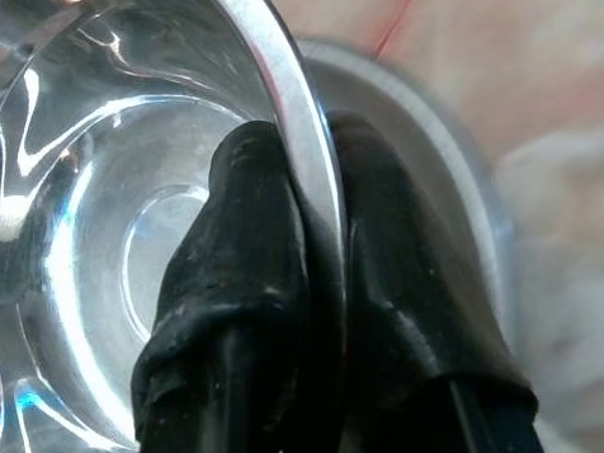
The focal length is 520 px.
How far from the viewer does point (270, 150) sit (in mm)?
69

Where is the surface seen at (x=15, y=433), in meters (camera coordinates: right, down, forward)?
(-0.078, 0.057, 0.141)

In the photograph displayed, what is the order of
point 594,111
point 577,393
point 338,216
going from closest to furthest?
point 338,216, point 577,393, point 594,111

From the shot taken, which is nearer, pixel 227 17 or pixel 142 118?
pixel 227 17

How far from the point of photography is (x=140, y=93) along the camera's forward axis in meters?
0.134

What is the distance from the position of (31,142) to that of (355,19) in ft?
0.475

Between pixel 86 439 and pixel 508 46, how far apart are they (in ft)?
0.605

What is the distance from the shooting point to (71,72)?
132 mm

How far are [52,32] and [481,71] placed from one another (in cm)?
13.8

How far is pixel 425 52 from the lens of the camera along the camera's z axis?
0.195 metres

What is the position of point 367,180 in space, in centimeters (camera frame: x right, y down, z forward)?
(0.8, -0.6, 6.4)

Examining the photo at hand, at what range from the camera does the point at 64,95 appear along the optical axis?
137 mm

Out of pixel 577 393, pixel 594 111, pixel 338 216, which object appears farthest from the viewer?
pixel 594 111

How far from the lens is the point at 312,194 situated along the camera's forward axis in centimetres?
6.3

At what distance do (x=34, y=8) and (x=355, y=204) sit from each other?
10.1 centimetres

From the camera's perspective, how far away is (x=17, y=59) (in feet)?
0.424

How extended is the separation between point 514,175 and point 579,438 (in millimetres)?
73

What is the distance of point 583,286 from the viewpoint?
13.6cm

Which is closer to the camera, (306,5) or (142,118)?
(142,118)

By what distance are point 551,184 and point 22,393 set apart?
16.4 cm

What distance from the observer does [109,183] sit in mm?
144

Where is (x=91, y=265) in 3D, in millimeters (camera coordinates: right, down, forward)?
(-61, 11, 148)

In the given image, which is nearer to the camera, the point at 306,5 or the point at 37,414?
the point at 37,414
